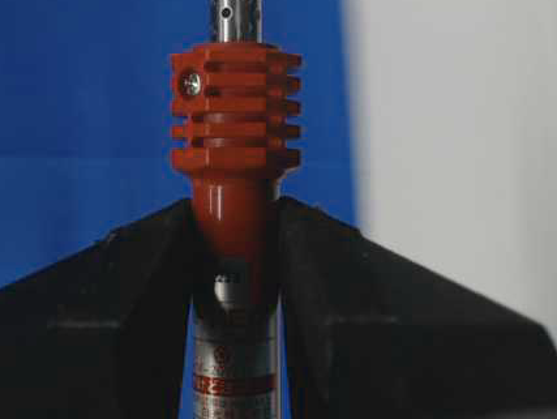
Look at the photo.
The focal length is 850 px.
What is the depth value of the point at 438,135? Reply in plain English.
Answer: About 0.315m from the camera.
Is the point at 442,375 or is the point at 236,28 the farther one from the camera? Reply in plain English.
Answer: The point at 236,28 is more distant.
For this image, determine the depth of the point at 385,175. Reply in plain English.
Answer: Approximately 0.314m.
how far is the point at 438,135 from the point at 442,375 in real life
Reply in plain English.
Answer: I'd say 0.243m.
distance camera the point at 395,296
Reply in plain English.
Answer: It's 0.096m away.
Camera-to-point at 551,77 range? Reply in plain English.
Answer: I'd estimate 0.315m.
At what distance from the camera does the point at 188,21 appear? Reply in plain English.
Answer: I'd estimate 0.332m.
